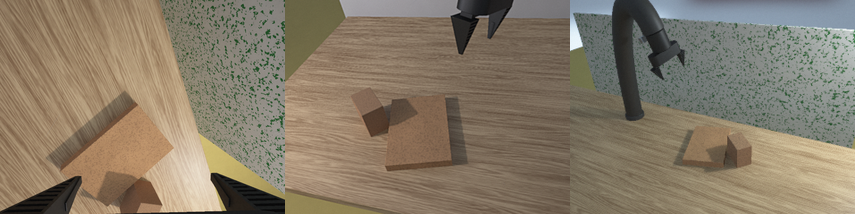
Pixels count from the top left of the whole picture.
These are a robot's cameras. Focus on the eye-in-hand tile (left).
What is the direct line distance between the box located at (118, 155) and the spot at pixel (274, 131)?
57.6cm
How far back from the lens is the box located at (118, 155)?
42.4cm
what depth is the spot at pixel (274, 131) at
65.8cm
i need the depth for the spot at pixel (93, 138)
41.8cm
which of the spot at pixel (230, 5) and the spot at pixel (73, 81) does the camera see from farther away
the spot at pixel (230, 5)
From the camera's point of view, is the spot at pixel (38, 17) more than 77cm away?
no
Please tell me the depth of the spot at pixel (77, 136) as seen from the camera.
40.9cm
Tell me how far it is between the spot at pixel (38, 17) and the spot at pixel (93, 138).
25.6cm
